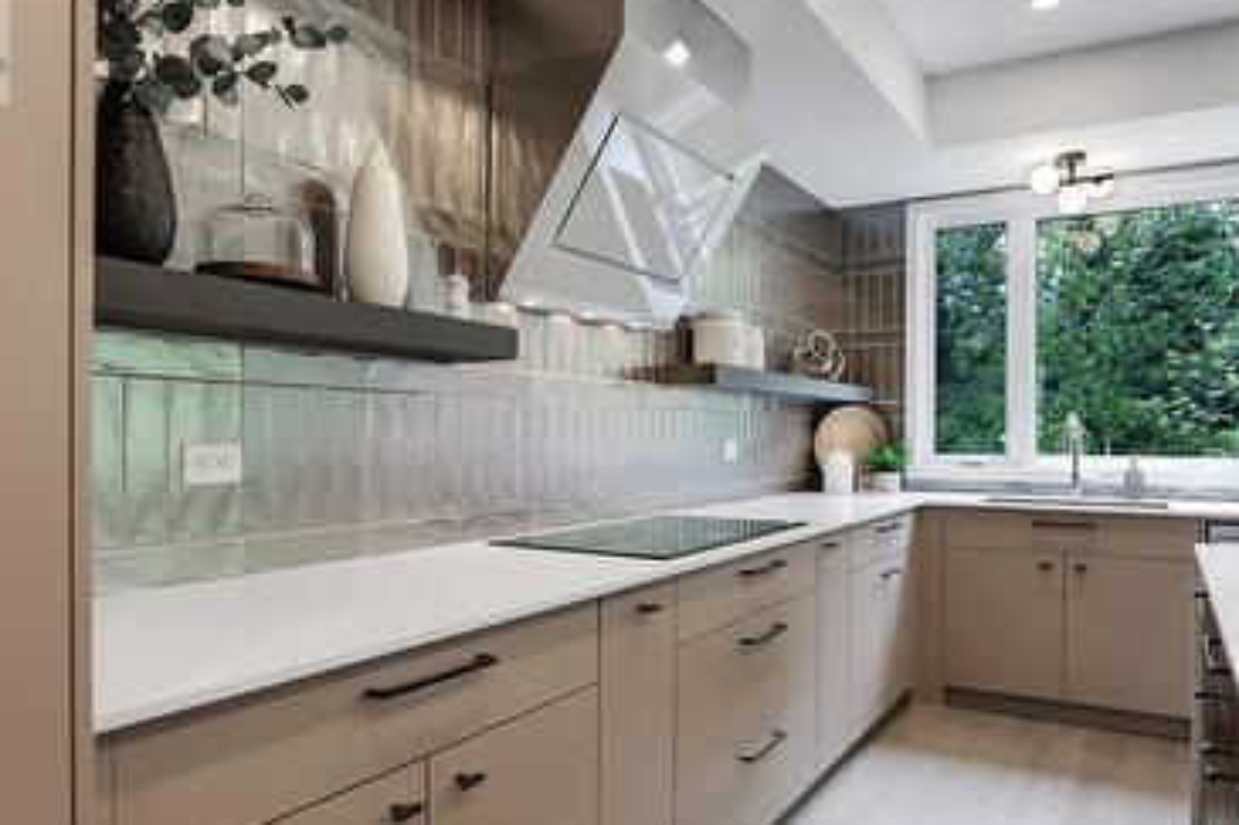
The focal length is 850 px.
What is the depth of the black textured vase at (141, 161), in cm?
126.2
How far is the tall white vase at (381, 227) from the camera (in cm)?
166.3
